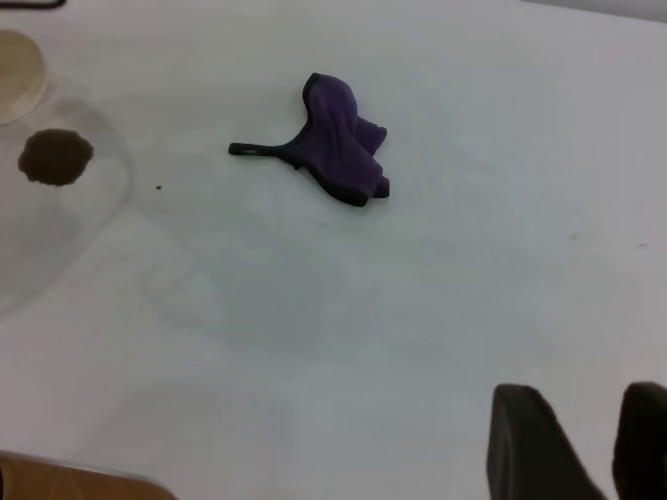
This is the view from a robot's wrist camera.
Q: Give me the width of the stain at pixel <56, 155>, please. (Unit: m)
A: 0.061
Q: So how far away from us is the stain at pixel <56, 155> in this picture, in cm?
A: 58.7
